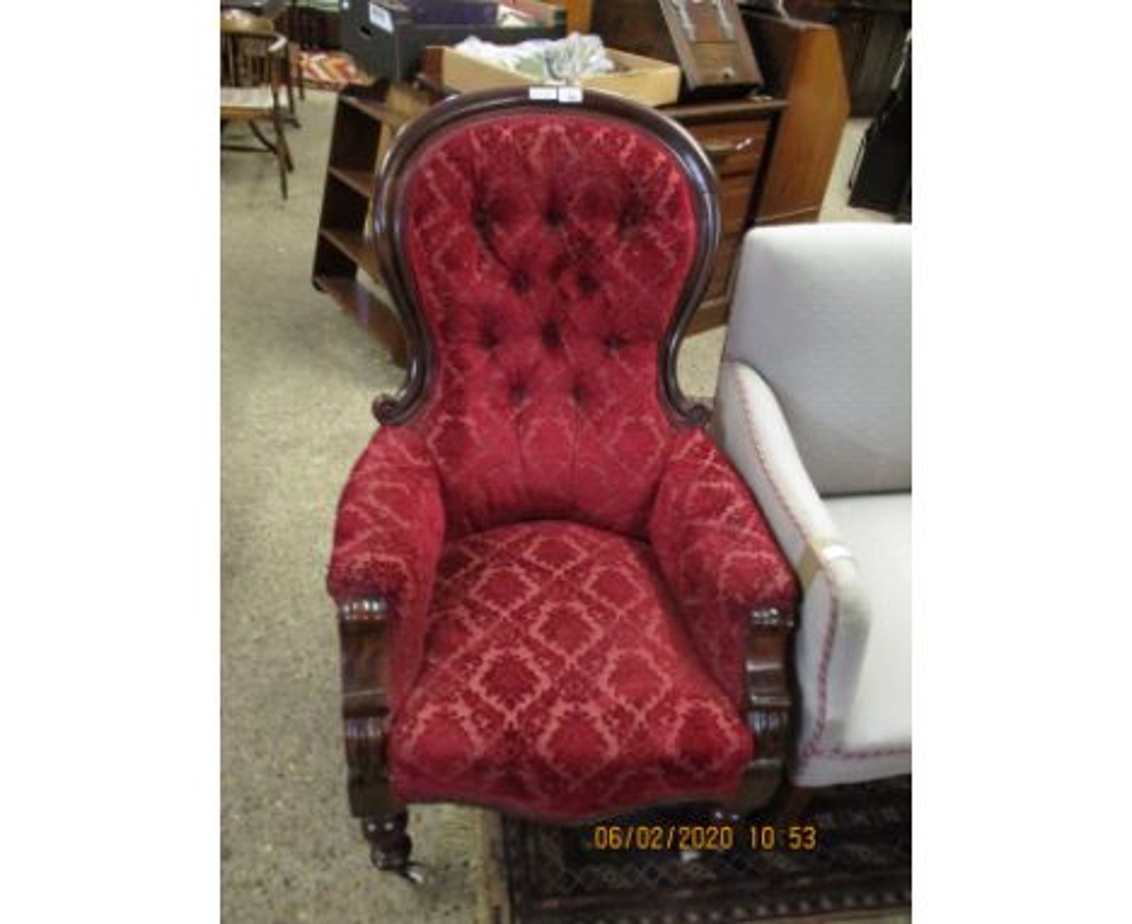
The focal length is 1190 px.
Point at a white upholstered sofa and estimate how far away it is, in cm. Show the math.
Pixel: (830, 472)
Edge pixels: (811, 226), (859, 777)
Size in pixels = √((859 - 811)² + (777 - 226)²) = 553 px
Physical size ≈ 90.9 cm
Depth = focal length × physical size / size in pixels = 1190 × 90.9 / 553 = 195.6 cm
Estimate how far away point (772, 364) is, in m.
2.003
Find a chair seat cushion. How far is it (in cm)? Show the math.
Pixel: (559, 680)
Edge pixels: (429, 637), (748, 748)
Size in pixels = √((748 - 429)² + (748 - 637)²) = 338 px
Physical size ≈ 46.7 cm
Depth = focal length × physical size / size in pixels = 1190 × 46.7 / 338 = 164.4 cm
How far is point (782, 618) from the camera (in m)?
1.641
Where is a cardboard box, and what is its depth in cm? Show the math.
Pixel: (622, 81)
Edge pixels: (441, 71), (678, 81)
Size in pixels = √((678 - 441)² + (81 - 71)²) = 237 px
Physical size ≈ 55.1 cm
Depth = focal length × physical size / size in pixels = 1190 × 55.1 / 237 = 276.7 cm
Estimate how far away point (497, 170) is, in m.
1.805
